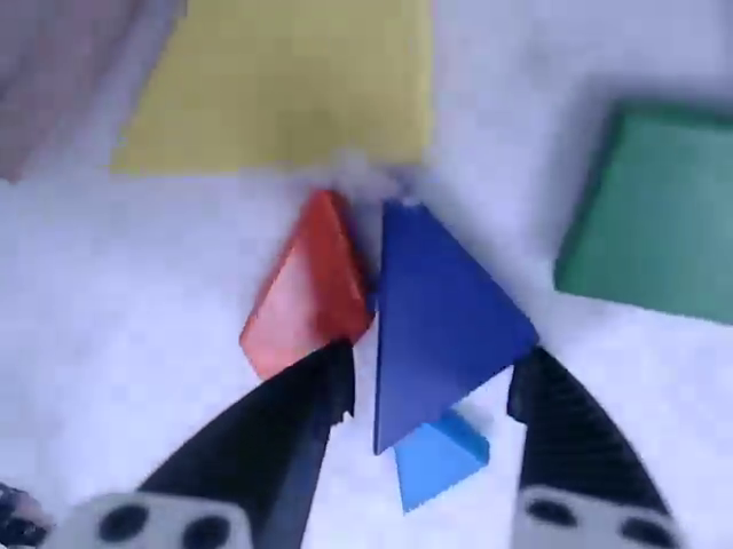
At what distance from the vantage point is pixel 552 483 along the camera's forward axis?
0.080 m

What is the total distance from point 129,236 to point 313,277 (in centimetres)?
4.8

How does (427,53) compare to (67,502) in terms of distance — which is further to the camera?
(67,502)

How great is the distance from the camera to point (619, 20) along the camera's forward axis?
0.081 m

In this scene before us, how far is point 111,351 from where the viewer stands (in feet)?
0.493

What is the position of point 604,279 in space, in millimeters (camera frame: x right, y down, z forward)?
(41, 1, 95)

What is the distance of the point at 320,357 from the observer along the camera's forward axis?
11.5 centimetres

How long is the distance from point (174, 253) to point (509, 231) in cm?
7.8

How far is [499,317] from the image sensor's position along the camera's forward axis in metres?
0.108

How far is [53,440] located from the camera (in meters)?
0.183

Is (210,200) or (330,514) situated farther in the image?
(330,514)

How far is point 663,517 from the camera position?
7.2 cm

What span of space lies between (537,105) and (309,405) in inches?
2.75

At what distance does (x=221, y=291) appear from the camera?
0.128m

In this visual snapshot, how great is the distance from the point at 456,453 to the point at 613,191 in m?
0.077

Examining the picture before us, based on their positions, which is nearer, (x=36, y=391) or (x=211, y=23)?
(x=211, y=23)

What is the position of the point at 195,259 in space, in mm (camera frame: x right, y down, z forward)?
(-44, -4, 124)

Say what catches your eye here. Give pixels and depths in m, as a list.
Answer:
- dark blue triangle (441, 315): 0.107 m
